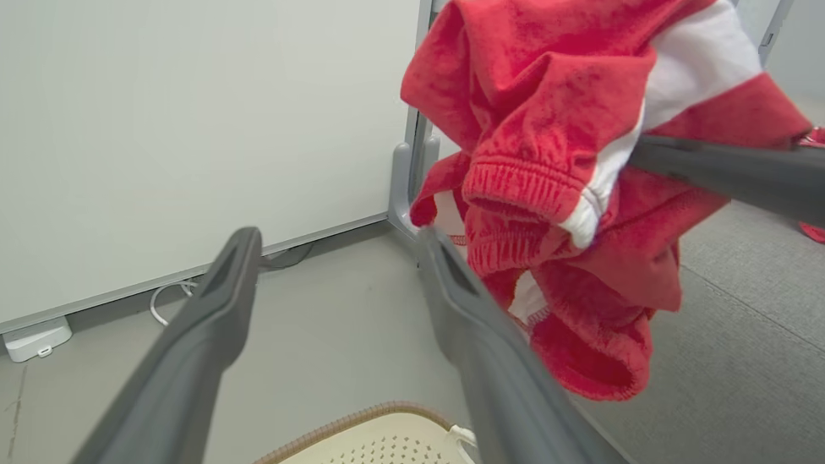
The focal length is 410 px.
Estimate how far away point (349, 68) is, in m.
0.71
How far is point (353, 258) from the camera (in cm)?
91.6
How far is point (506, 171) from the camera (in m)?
0.14
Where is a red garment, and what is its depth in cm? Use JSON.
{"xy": [557, 69], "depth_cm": 13.2}
